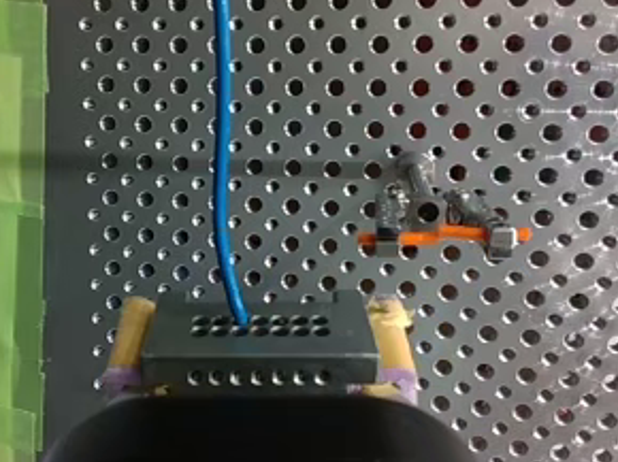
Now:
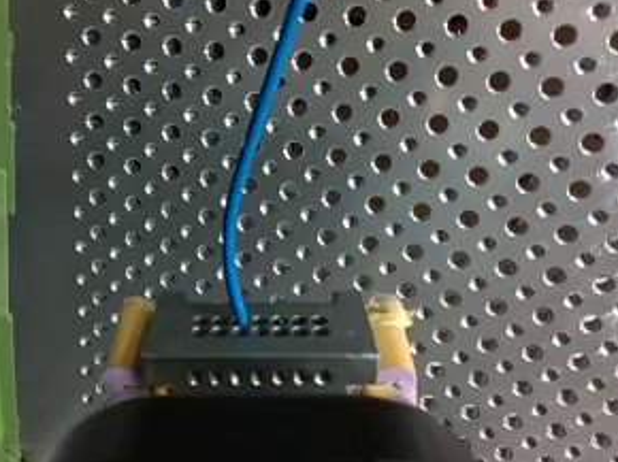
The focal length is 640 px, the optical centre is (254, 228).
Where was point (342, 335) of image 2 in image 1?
on the gripper
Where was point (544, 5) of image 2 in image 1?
[472, 273]
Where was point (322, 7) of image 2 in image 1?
[302, 278]
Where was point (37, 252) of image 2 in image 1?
out of view
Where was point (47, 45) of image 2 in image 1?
[76, 310]
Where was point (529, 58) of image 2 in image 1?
[467, 312]
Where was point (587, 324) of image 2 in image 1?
out of view
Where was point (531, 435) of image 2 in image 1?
out of view
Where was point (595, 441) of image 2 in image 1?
out of view
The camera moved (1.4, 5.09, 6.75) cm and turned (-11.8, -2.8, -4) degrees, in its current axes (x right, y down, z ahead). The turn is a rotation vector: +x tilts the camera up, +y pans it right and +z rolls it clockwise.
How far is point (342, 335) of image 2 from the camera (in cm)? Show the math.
In image 1: it moves with the camera, so can't triangulate
Estimated depth ≈ 11.3 cm
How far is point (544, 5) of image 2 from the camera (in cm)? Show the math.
In image 1: (472, 273)
Lens distortion: small
Without the rotation = (472, 273) rotated by (11.8, 2.8, 4) degrees = (510, 157)
Shift in y = 157 − 5 = 152 px
Pixels from centre = 157 − 228 = -71 px
Depth = (focal length × move down − pixels from centre × move ahead) ÷ shift = (640 × 5.09 − (-71) × 6.75) ÷ 152 = (3257.6 − (-479.25)) ÷ 152 = 3736.85 ÷ 152 = 24.6 cm
